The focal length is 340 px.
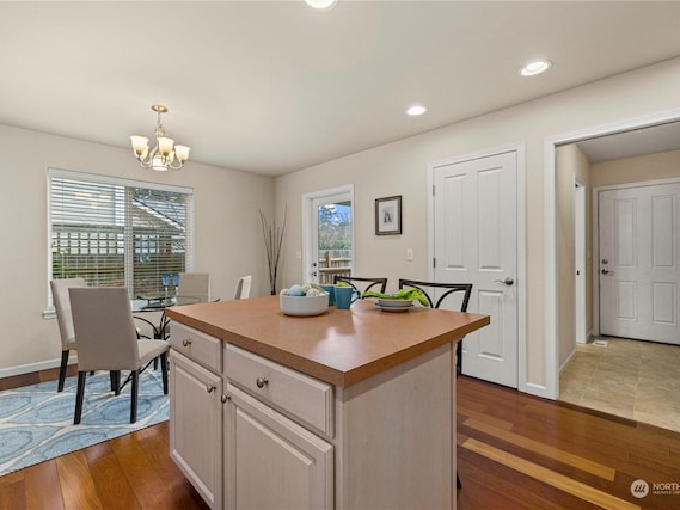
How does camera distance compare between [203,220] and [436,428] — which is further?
[203,220]

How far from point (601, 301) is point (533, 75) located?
12.2ft

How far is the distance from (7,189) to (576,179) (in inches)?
229

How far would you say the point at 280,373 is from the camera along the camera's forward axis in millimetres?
987

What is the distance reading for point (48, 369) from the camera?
332 centimetres

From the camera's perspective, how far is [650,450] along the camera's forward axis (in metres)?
1.95

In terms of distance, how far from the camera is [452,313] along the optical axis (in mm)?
1513

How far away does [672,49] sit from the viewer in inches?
80.5

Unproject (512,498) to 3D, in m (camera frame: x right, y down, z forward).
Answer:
(0.81, 1.14, 1.58)

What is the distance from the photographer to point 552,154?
8.55 ft

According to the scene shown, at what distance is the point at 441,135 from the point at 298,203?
2.30 metres

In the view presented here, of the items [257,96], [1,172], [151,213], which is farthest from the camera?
[151,213]

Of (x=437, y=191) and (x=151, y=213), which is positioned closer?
(x=437, y=191)

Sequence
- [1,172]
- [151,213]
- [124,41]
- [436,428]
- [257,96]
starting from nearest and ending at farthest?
[436,428] → [124,41] → [257,96] → [1,172] → [151,213]

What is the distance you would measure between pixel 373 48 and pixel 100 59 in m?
1.68

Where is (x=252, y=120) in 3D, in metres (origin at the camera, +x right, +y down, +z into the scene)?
(-0.80, -1.24, 3.07)

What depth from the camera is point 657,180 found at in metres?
4.16

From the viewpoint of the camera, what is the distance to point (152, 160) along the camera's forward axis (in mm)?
2901

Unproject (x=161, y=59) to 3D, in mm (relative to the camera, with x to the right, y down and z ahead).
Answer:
(-1108, -1219, 2078)

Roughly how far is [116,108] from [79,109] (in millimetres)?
326

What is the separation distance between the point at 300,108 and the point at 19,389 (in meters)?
3.36

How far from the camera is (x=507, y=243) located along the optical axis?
284 centimetres
